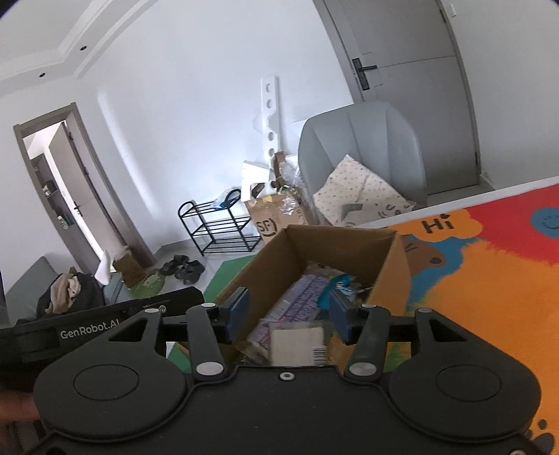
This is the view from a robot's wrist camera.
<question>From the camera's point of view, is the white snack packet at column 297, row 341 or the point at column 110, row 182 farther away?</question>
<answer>The point at column 110, row 182, it's more distant.</answer>
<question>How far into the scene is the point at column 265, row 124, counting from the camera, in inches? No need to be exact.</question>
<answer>67 in from the camera.</answer>
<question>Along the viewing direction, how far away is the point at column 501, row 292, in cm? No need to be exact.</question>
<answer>Close to 23 cm.</answer>
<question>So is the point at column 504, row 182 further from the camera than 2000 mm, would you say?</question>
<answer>Nope</answer>
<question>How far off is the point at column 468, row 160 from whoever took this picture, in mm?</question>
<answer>About 1569 mm.</answer>
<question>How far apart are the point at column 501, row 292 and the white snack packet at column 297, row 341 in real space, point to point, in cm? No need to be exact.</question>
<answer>approx 25 cm</answer>
